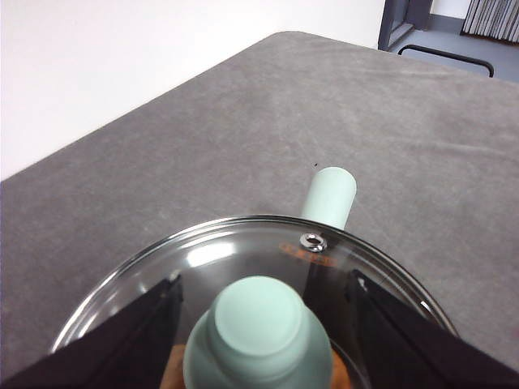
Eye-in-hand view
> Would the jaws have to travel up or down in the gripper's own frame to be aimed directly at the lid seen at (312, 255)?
In the gripper's frame, the vertical direction toward the lid seen at (312, 255) is down.
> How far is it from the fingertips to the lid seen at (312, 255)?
Measured at the fingertips, my distance to the lid seen at (312, 255) is 6.8 centimeters.
